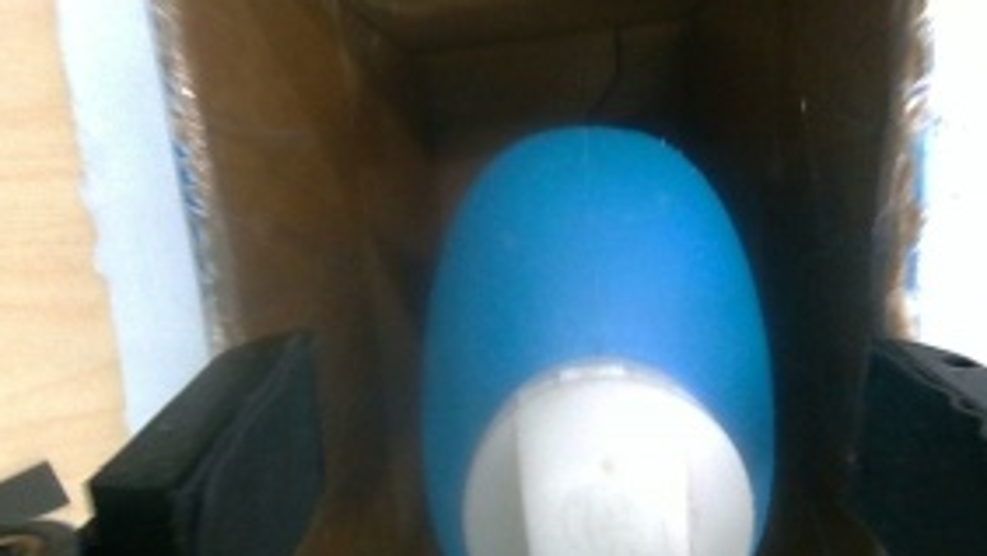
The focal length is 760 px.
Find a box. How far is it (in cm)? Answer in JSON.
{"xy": [386, 36], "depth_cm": 20.8}
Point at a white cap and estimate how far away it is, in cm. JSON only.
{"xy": [607, 484], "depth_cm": 6.4}
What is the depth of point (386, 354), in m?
0.185
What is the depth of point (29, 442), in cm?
32.0
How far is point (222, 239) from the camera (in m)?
0.114
